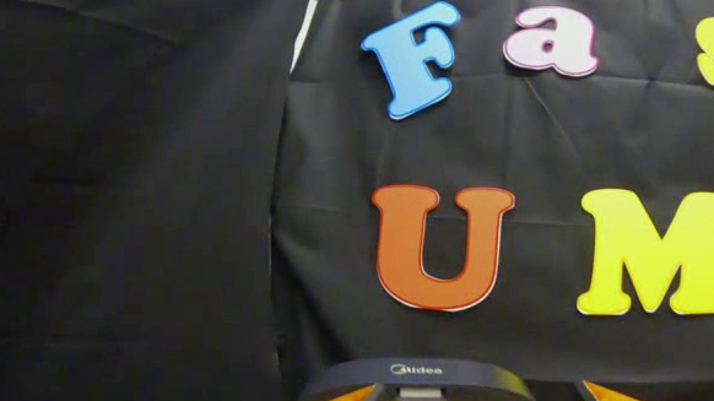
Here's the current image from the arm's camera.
From where this photo was taken, how far away is the surface at x=683, y=199?
Options: 22.1 inches | 7.5 inches | 15.4 inches | 10.7 inches

22.1 inches

I'm wondering how far the surface at x=674, y=171 is from the surface at x=683, y=199.
Options: 1.4 inches | 0.7 inches | 5.4 inches | 2.7 inches

2.7 inches

I wonder if the surface at x=633, y=270 is further away from the camera than the surface at x=427, y=201.
Options: No | Yes

No

For this photo, is the surface at x=179, y=375 or the surface at x=284, y=319 closer to the camera?
Options: the surface at x=179, y=375 | the surface at x=284, y=319

the surface at x=179, y=375

distance from the surface at x=427, y=201 to the surface at x=179, y=375?
Options: 7.4 inches | 14.3 inches | 3.8 inches | 27.7 inches

27.7 inches

Depth estimate for the surface at x=429, y=247, please.
Options: 30.6 inches | 63.8 inches

30.6 inches

How far does the surface at x=284, y=319 sit from the surface at x=429, y=247?
Options: 16.4 inches | 66.5 inches | 33.1 inches | 8.2 inches

16.4 inches

The surface at x=674, y=171 is how far from the camera?
Options: 58.0 inches | 22.7 inches | 36.3 inches | 92.6 inches

22.7 inches

